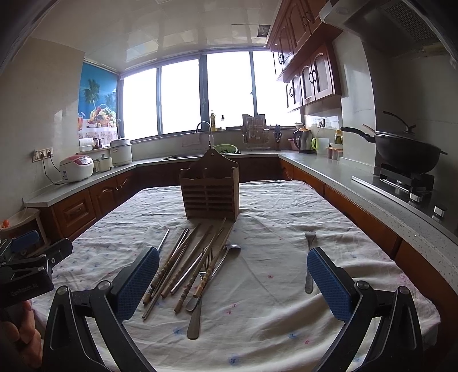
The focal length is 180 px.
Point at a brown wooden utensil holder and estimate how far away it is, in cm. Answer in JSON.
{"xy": [210, 190], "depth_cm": 44.2}
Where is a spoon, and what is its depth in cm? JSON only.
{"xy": [232, 247], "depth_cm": 33.8}
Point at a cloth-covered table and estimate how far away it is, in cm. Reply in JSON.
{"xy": [272, 214], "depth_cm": 47.5}
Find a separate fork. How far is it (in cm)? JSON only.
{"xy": [309, 285], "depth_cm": 22.6}
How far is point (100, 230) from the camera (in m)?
0.412
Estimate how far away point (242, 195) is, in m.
0.637
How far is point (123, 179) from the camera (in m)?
1.410
